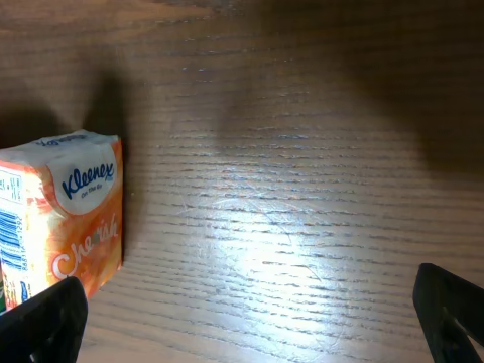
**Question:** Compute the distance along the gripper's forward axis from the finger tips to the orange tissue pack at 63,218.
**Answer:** approx. 1.3 in

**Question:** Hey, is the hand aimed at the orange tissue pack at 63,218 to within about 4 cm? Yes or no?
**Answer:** no

